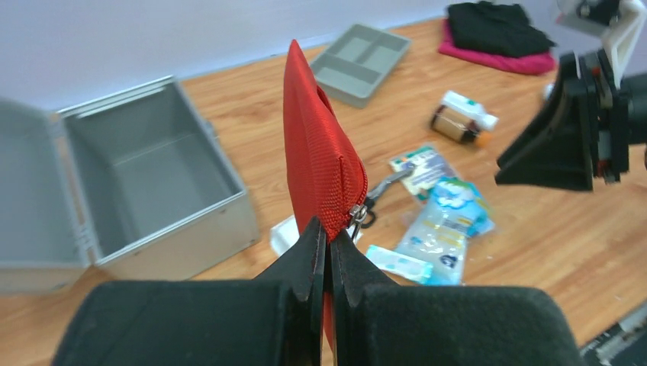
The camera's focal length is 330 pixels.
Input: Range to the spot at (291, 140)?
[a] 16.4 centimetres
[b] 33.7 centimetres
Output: a
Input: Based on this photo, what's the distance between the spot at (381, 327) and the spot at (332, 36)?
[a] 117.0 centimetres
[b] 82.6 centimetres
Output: b
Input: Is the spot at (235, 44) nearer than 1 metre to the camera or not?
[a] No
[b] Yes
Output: b
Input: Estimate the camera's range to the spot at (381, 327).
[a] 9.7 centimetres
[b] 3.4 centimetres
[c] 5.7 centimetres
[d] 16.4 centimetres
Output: b
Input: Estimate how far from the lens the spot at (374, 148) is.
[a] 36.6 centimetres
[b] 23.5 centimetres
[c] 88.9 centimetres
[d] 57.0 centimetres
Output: d
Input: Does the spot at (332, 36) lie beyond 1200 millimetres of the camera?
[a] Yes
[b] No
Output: b
